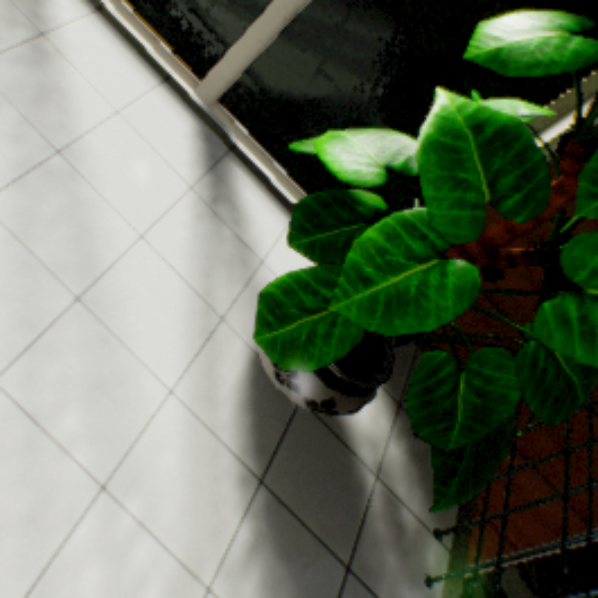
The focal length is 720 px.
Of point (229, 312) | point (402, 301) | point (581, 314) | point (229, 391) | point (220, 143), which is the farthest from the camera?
point (220, 143)

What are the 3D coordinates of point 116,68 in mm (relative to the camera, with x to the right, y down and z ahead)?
(-922, -1156, 3469)

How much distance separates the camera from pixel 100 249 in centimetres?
283

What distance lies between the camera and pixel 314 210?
2.62 m

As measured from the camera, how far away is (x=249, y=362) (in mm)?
3132

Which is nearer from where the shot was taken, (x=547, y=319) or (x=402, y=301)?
(x=547, y=319)

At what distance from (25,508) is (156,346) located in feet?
2.79

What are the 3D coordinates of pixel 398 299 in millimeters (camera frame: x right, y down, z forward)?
(280, -6, 2187)

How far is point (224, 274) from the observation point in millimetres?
3296

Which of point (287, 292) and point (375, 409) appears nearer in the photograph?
point (287, 292)

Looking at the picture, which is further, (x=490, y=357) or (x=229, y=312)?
(x=229, y=312)

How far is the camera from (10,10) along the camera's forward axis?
313 cm

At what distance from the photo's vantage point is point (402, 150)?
2.51 metres

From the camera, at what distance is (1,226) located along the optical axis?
2.54 meters

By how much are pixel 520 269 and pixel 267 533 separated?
184 centimetres

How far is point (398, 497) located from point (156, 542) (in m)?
1.35

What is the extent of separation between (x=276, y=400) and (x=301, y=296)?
2.73 feet

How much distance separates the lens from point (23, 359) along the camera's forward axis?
236 centimetres

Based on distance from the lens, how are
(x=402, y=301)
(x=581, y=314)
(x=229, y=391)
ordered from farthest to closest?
1. (x=229, y=391)
2. (x=402, y=301)
3. (x=581, y=314)

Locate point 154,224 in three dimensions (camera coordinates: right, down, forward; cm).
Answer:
(-65, -33, 313)

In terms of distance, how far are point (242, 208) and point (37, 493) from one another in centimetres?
187

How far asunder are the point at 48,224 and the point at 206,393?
2.99 ft

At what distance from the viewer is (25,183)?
8.92ft
